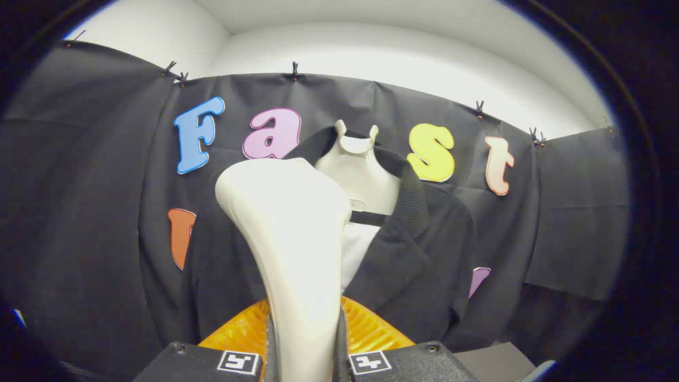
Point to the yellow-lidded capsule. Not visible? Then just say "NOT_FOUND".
NOT_FOUND

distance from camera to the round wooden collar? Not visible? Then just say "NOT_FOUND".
NOT_FOUND

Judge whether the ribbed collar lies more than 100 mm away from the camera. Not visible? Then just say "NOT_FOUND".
Yes.

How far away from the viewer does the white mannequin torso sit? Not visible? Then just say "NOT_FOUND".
Somewhere near 260 mm.

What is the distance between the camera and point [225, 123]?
Its depth is about 696 mm.

